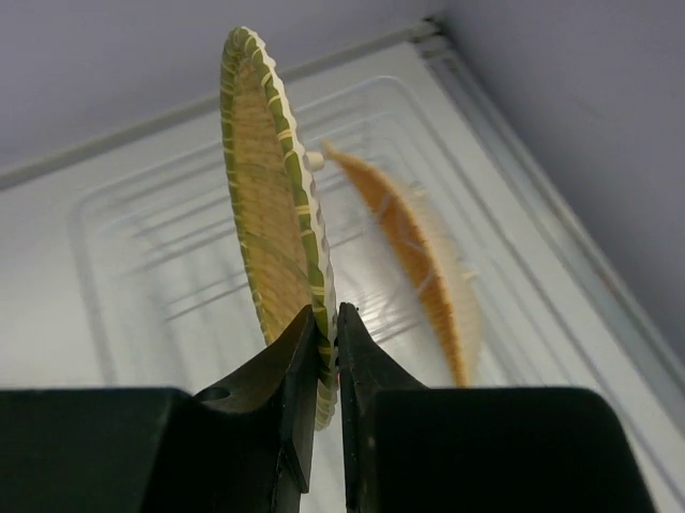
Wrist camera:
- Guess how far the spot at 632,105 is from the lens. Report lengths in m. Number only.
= 0.355
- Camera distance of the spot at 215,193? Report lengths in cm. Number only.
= 47.9
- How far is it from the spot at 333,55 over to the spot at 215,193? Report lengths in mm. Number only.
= 253
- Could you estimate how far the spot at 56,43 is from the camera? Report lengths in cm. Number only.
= 41.8
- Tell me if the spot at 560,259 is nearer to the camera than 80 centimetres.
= Yep
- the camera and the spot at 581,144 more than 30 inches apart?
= Nope
